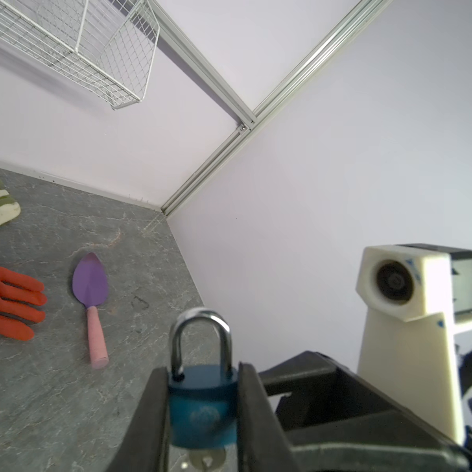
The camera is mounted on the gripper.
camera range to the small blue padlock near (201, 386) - 8.0 centimetres
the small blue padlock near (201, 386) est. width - 2.2 centimetres
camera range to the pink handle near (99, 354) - 40.8 centimetres
